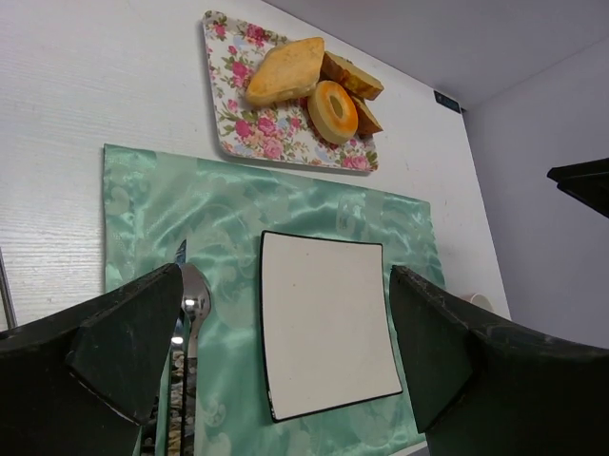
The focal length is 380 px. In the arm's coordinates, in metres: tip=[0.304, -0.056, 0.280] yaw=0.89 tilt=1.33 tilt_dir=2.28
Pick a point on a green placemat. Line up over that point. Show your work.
Green placemat: at (164, 199)
Where the gripper would land: (120, 333)
Error right in the picture: about 0.018 m
Error up in the picture: about 0.141 m
Picture right, in the arm's axes = (cos(yaw), sin(yaw)) = (cos(0.89), sin(0.89)) = (0.629, 0.777)
Picture up, in the arm's axes = (-sin(yaw), cos(yaw)) = (-0.777, 0.629)
Move = error right * picture right + error up * picture up = 0.018 * (0.629, 0.777) + 0.141 * (-0.777, 0.629) = (-0.098, 0.103) m
Target = tip + move = (0.304, -0.056) + (-0.098, 0.103) = (0.206, 0.047) m
Distance to move = sqrt((-0.098)^2 + 0.103^2) = 0.142 m
Lined up already (within 0.02 m)? 0.142 >= 0.02, so no
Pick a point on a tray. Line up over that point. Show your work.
Tray: at (278, 132)
Where the gripper would land: (120, 333)
Error right in the picture: about 0.159 m
Error up in the picture: about 0.290 m
Picture right, in the arm's axes = (cos(yaw), sin(yaw)) = (cos(0.89), sin(0.89)) = (0.629, 0.777)
Picture up, in the arm's axes = (-sin(yaw), cos(yaw)) = (-0.777, 0.629)
Move = error right * picture right + error up * picture up = 0.159 * (0.629, 0.777) + 0.290 * (-0.777, 0.629) = (-0.125, 0.306) m
Target = tip + move = (0.304, -0.056) + (-0.125, 0.306) = (0.179, 0.250) m
Distance to move = sqrt((-0.125)^2 + 0.306^2) = 0.331 m
Lined up already (within 0.02 m)? 0.331 >= 0.02, so no
